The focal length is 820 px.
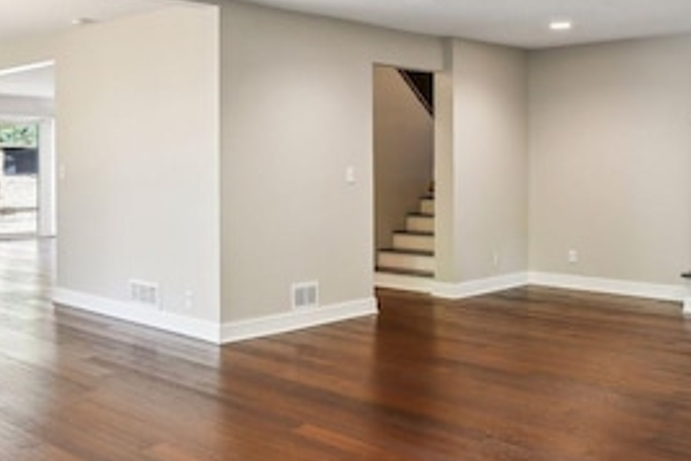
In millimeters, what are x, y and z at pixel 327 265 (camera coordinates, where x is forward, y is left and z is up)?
(6832, 176, -280)

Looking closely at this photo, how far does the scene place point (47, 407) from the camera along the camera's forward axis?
4.21m

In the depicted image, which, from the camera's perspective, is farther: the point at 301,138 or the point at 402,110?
the point at 402,110

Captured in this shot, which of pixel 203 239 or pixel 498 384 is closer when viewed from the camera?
pixel 498 384

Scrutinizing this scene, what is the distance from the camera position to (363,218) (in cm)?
716

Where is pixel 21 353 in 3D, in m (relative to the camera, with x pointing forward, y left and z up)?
(5.38, 2.21, -0.84)

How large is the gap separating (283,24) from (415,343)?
2.62 m

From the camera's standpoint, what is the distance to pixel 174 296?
20.5ft

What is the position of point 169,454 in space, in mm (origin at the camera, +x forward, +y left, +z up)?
(3623, 794, -992)

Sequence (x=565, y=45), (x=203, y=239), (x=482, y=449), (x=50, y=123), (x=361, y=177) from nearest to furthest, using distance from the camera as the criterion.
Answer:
(x=482, y=449) < (x=203, y=239) < (x=361, y=177) < (x=565, y=45) < (x=50, y=123)

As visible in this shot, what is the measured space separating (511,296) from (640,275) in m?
1.28

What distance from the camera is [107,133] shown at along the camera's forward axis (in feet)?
22.0

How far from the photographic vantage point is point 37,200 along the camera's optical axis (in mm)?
13444

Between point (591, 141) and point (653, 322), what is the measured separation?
2330mm

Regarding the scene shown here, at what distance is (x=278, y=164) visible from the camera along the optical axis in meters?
6.34

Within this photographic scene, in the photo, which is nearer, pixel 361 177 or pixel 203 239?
pixel 203 239

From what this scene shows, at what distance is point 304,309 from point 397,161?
3472mm

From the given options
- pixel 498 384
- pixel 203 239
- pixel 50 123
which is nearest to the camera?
pixel 498 384

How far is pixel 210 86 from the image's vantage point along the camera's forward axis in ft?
19.2

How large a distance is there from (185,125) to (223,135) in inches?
15.3

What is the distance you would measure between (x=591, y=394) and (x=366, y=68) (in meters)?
3.47

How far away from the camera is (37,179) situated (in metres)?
13.5

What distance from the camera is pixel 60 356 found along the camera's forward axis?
5.34 metres
